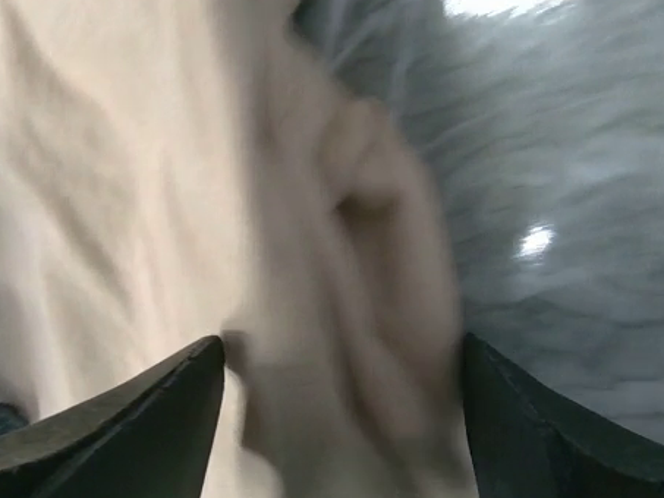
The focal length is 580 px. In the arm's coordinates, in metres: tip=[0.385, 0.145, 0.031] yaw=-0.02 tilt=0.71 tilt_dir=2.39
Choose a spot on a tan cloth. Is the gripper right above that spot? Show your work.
Tan cloth: at (132, 173)
Where the gripper would land: (339, 351)
Offset right in the image ≈ -0.056 m
Offset up in the image ≈ 0.042 m
Image right, in the arm's axes = (cos(yaw), sin(yaw)) = (cos(-0.02), sin(-0.02)) = (1.000, -0.020)
Image up, in the arm's axes = (-sin(yaw), cos(yaw)) = (0.020, 1.000)
Move = offset right · image right + offset up · image up = -0.056 · (1.000, -0.020) + 0.042 · (0.020, 1.000) = (-0.055, 0.043) m
Target = tip + move = (0.385, 0.145) + (-0.055, 0.043) = (0.330, 0.188) m
Distance to move = √((-0.055)² + 0.043²) = 0.070 m
Lined up (within 0.02 m)? 0.070 ≥ 0.02, so no
